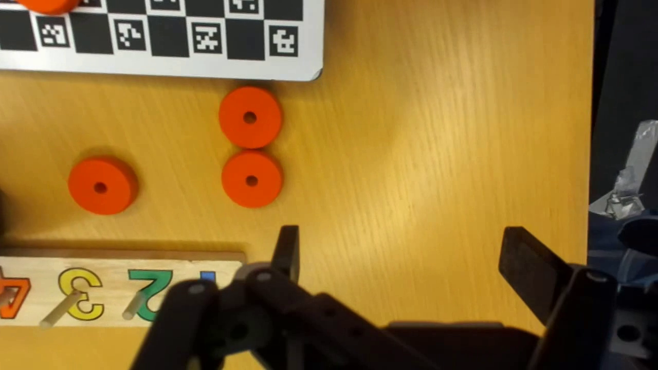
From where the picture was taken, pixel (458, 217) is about 0.257 metres away.
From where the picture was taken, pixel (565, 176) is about 0.252 metres away.
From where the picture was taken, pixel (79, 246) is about 0.249 metres away.
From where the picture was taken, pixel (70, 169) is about 0.232 metres away.
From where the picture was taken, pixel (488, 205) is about 0.256 metres away.
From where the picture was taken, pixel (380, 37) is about 0.217 metres away.
